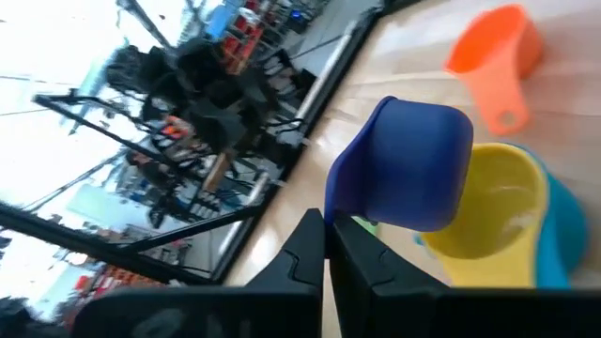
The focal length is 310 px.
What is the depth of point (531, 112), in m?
0.245
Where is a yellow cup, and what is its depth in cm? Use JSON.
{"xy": [512, 202], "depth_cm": 19.9}
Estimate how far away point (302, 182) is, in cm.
58.4
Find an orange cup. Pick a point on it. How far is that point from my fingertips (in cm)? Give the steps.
Where the fingertips would meet: at (328, 220), depth ≈ 10.9 cm
Orange cup: at (500, 66), depth ≈ 24.1 cm
Forward = object depth - fingertip depth = 24.1 - 10.9 = 13.2 cm
Right of the fingertips ≈ 14.9 cm
Down from the fingertips ≈ -10.0 cm
Total distance = √(forward² + right² + down²) = √(13.2² + 14.9² + (-10.0)²) = 22.3 cm
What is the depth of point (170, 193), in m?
2.087
